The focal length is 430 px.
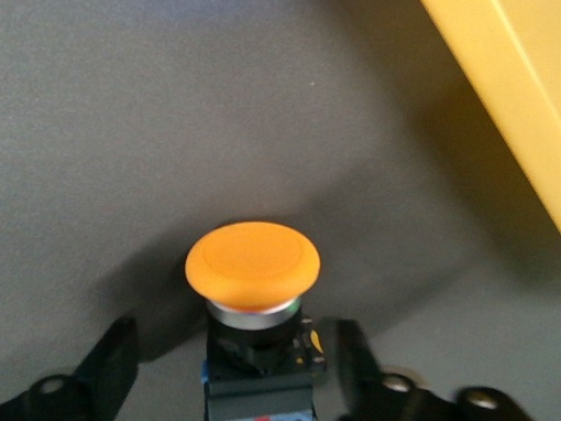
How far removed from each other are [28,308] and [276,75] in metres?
0.11

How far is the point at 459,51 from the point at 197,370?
13.8 cm

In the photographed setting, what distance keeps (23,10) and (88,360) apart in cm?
10.0

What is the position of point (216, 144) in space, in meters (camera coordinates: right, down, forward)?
(-0.020, -0.021, 0.132)

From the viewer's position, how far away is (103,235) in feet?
0.45

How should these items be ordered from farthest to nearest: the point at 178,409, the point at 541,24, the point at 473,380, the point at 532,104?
the point at 473,380
the point at 178,409
the point at 541,24
the point at 532,104

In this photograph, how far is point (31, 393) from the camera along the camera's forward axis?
0.11 metres

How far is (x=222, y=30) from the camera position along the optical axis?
0.12 meters

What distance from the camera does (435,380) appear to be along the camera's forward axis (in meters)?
0.19

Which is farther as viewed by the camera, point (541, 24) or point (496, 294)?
point (496, 294)

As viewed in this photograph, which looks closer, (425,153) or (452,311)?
(425,153)

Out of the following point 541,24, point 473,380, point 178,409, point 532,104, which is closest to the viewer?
point 532,104

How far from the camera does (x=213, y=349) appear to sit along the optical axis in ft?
0.43

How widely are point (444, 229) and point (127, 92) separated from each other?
0.12 metres

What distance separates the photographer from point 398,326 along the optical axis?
17.2 centimetres

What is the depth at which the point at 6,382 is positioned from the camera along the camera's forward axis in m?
0.15

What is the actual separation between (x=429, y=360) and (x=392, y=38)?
129 millimetres

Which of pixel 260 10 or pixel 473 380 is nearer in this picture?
pixel 260 10

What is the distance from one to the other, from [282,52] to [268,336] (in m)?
0.08

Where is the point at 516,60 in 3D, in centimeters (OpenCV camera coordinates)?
(5.8, -3.7, 10.6)

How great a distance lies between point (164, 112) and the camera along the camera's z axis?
0.12 metres

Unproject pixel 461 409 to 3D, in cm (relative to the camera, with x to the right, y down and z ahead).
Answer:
(4.2, 4.6, 10.3)

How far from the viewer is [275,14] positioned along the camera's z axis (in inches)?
4.74
